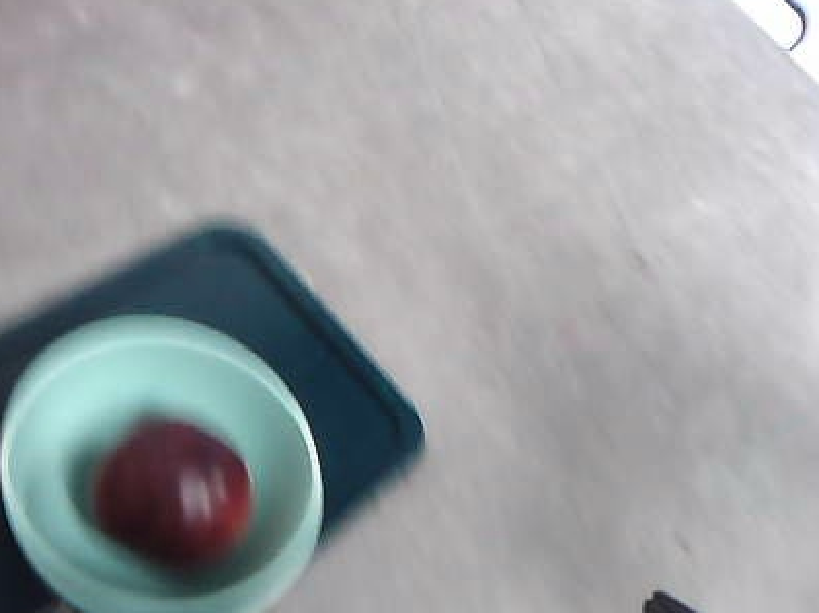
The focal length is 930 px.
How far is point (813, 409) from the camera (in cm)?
61.4
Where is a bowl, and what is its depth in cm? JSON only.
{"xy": [56, 478], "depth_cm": 37.6}
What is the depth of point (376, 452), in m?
0.463
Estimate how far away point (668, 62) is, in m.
0.756
